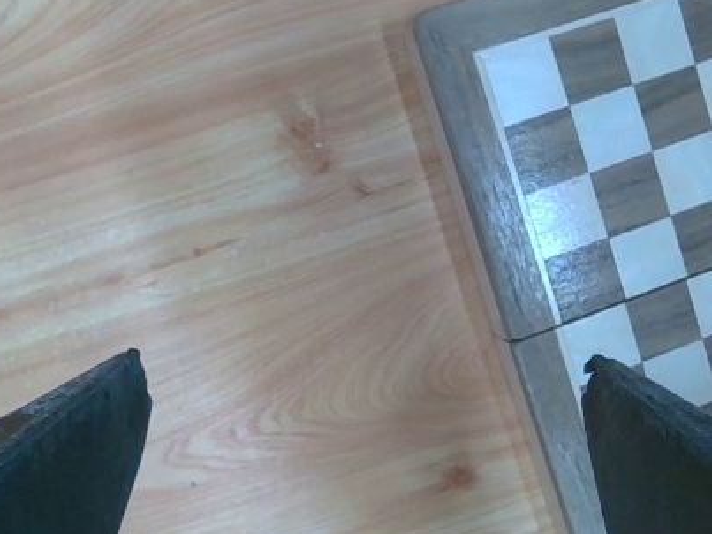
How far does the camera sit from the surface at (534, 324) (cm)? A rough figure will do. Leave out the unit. 33
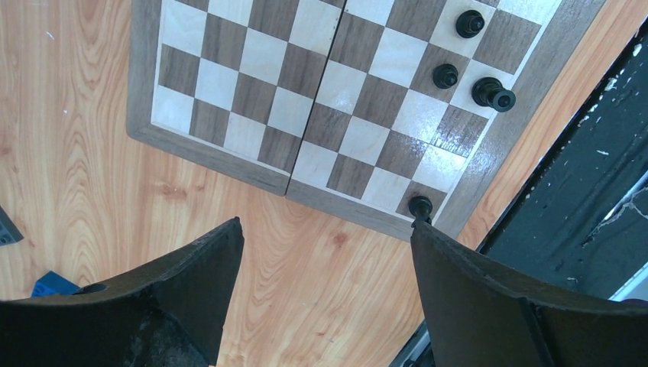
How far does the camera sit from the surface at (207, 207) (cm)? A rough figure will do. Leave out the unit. 32
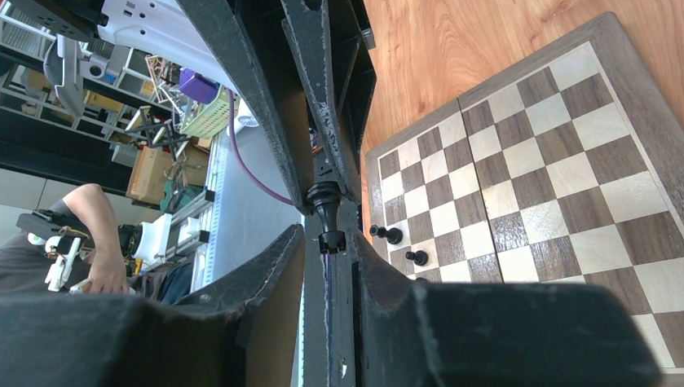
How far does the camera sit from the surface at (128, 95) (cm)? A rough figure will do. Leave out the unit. 405
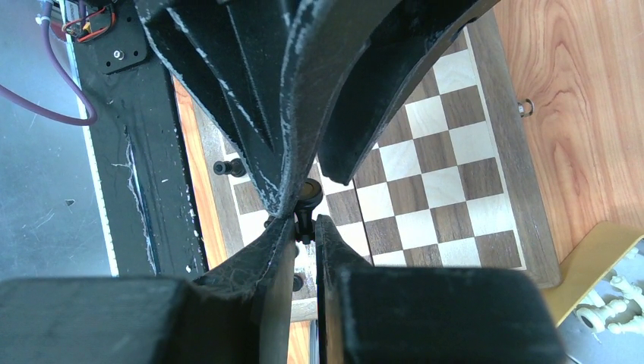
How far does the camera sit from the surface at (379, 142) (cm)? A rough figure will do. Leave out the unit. 29
